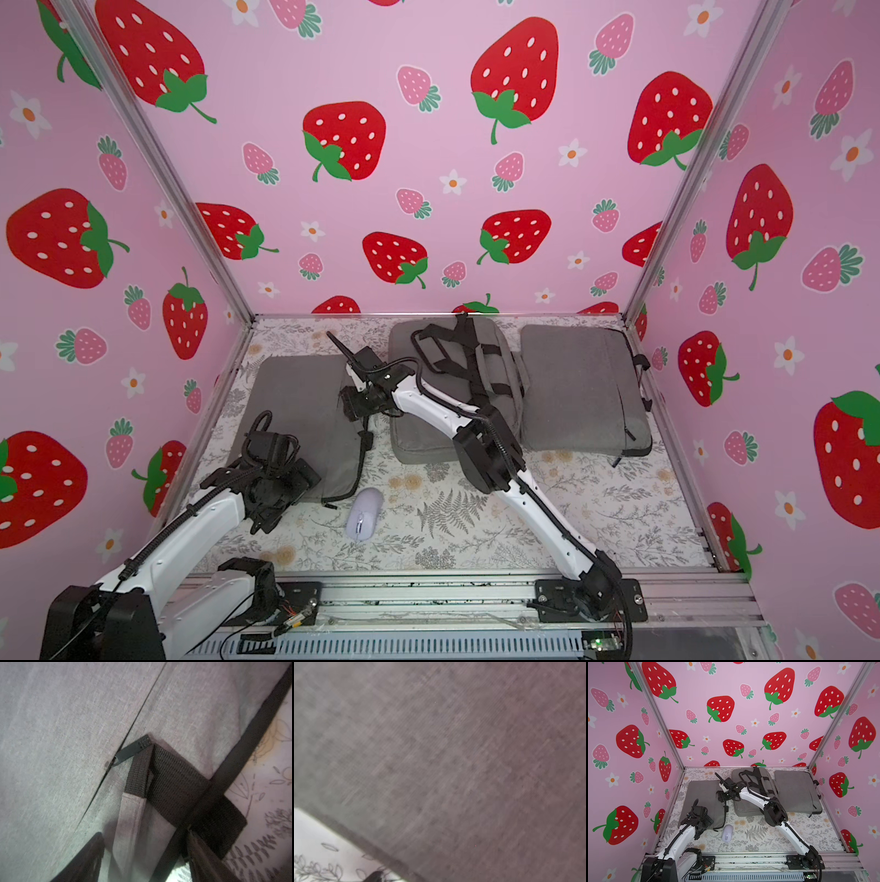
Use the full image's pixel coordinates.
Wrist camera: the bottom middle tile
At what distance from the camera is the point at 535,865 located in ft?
0.281

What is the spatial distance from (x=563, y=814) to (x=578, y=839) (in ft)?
0.034

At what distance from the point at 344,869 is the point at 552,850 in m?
0.076

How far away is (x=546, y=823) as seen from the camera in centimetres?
8.1

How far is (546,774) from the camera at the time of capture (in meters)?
0.076

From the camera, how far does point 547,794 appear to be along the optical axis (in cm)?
7.8

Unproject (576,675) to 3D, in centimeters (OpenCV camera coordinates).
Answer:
(3.6, -2.4, 6.3)

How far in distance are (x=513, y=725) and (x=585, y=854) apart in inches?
1.86

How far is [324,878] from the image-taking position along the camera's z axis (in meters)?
0.120

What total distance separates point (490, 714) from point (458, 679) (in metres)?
0.012

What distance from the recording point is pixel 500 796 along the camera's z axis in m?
0.081

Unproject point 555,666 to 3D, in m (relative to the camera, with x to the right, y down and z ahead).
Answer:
(0.030, -0.026, 0.064)

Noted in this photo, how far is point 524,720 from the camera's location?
2.82 inches

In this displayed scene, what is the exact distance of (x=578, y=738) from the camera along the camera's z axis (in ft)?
0.228

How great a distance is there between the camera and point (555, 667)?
6.4 cm

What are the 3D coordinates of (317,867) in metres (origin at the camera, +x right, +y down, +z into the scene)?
(-0.040, 0.030, 0.119)
